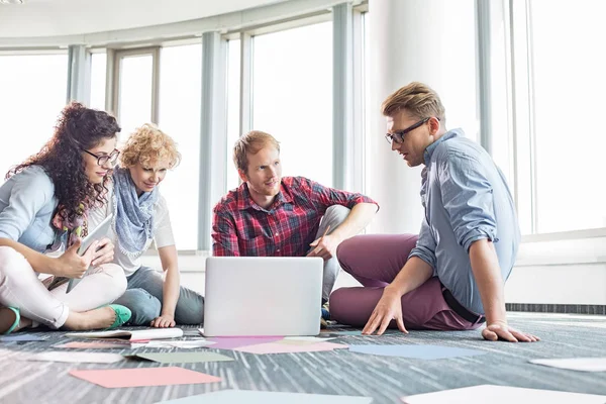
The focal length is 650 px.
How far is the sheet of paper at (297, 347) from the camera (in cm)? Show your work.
Edge pixels: (235, 349), (343, 344)
Real size: about 23.2 cm
Size in pixels = sqrt((343 - 235)^2 + (349 - 344)^2) = 108 px
Depth = focal length * real size / size in pixels = 650 * 23.2 / 108 = 139.6 cm
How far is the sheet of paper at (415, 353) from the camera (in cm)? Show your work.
Edge pixels: (350, 351), (482, 352)
Real size: about 26.3 cm
Size in pixels = sqrt((482 - 350)^2 + (352 - 351)^2) = 132 px
Depth = focal length * real size / size in pixels = 650 * 26.3 / 132 = 129.5 cm
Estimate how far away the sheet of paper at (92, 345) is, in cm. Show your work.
Edge pixels: (55, 344), (130, 344)
Real size: about 16.6 cm
Size in pixels = 130 - 55 = 75 px
Depth = focal length * real size / size in pixels = 650 * 16.6 / 75 = 143.9 cm
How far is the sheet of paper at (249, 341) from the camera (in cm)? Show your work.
Edge pixels: (206, 339), (282, 338)
Real size: about 18.3 cm
Size in pixels = sqrt((282 - 206)^2 + (339 - 338)^2) = 76 px
Depth = focal length * real size / size in pixels = 650 * 18.3 / 76 = 156.5 cm
